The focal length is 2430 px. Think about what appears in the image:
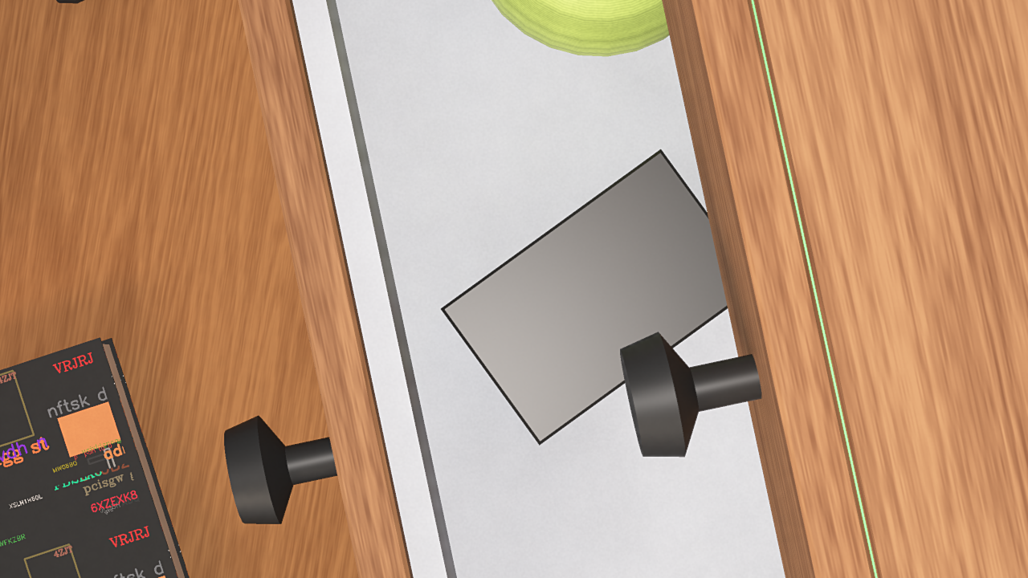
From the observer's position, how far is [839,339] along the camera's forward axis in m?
0.488

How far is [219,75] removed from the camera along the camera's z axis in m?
0.900

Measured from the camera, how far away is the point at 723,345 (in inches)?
25.41

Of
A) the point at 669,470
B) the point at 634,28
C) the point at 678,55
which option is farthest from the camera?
the point at 669,470

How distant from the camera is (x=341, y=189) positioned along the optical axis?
592 millimetres

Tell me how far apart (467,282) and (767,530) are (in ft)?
0.338

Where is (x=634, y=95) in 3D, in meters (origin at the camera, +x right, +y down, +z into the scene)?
(0.032, -0.052, 0.647)

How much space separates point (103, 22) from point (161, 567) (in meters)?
0.202

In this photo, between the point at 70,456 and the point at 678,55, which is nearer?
the point at 678,55

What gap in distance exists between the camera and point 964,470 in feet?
1.598

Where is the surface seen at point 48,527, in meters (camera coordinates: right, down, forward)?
(-0.166, 0.085, 0.869)

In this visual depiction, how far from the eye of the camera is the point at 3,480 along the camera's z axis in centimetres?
87.0

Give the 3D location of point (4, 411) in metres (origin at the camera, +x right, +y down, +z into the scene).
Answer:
(-0.182, 0.044, 0.871)

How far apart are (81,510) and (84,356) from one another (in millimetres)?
55

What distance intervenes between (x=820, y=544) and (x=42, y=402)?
440mm

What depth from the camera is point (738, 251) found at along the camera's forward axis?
1.686ft

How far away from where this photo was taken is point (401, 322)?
0.632 m

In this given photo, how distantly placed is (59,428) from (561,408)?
31.1cm

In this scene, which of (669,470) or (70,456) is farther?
(70,456)

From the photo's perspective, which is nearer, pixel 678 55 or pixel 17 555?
pixel 678 55

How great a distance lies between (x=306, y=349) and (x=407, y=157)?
26.1 centimetres

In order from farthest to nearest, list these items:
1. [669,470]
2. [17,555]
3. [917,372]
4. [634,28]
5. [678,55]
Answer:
[17,555] > [669,470] > [634,28] > [678,55] > [917,372]

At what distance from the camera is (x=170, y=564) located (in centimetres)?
86.9
